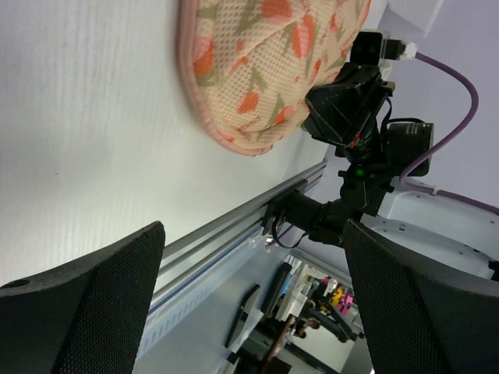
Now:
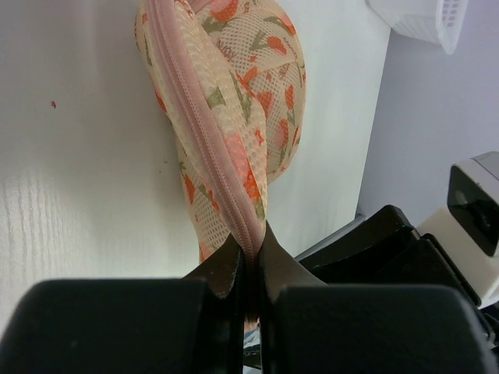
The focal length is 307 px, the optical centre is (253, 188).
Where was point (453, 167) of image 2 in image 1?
moved
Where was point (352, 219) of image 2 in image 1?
[321, 160]
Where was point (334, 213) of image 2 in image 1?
[316, 150]
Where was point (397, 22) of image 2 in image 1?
[398, 0]
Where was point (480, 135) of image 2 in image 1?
[428, 109]
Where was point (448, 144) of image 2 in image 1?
[404, 111]
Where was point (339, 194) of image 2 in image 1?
hidden
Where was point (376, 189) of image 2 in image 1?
hidden
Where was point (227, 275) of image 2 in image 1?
on the gripper
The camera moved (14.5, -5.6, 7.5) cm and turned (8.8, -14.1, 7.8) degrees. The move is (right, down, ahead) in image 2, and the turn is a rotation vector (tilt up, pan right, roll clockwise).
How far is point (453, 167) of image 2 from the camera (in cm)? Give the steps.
In image 1: it moved, so can't triangulate
Depth by eye ≈ 16.5 cm
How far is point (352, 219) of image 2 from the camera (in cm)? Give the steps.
In image 1: (321, 160)
Lens distortion: small
With the camera's turn undone = (321, 160) rotated by (-8.8, 14.1, -7.8) degrees = (404, 192)
Disparity in x = 404 - 352 = 52 px
Pixels from centre = 404 - 253 = 151 px
Depth = (focal length × move right - pixels from centre × move ahead) / disparity = (307 × 14.5 - 151 × 7.5) / 52 = (4451.5 - 1132.5) / 52 = 3319 / 52 = 63.8 cm
